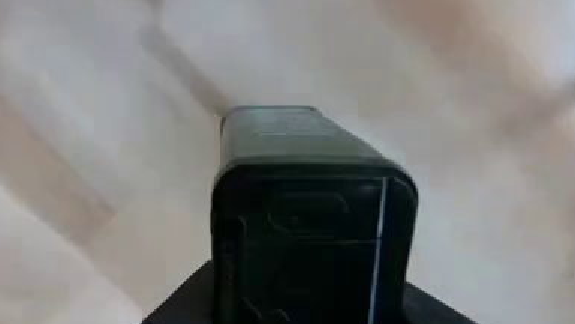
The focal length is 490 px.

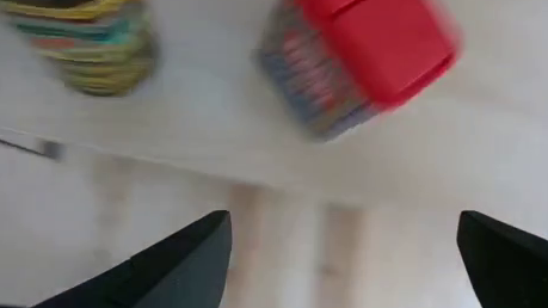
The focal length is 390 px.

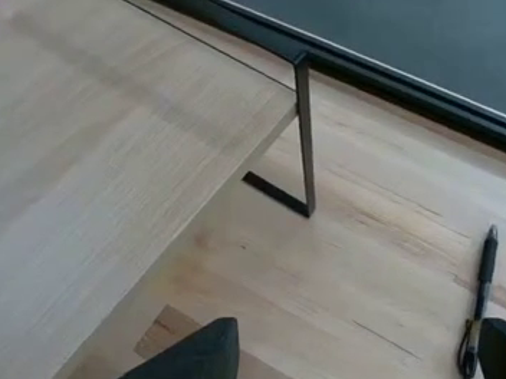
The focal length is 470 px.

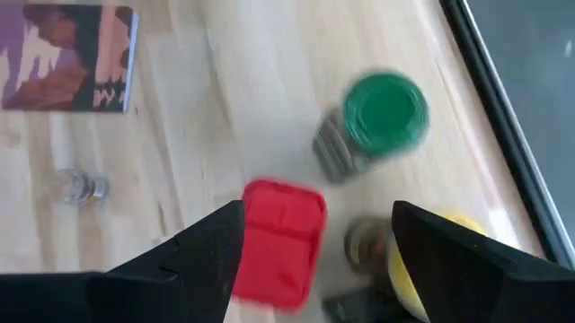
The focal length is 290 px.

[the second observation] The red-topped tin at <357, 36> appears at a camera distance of 13.3 cm.
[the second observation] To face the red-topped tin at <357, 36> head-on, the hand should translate 0.5 cm right and 4.9 cm up.
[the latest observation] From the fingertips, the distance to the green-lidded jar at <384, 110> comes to 7.2 cm.
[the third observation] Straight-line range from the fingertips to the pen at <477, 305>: 28.6 cm.
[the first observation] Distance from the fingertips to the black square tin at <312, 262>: 3.7 cm.
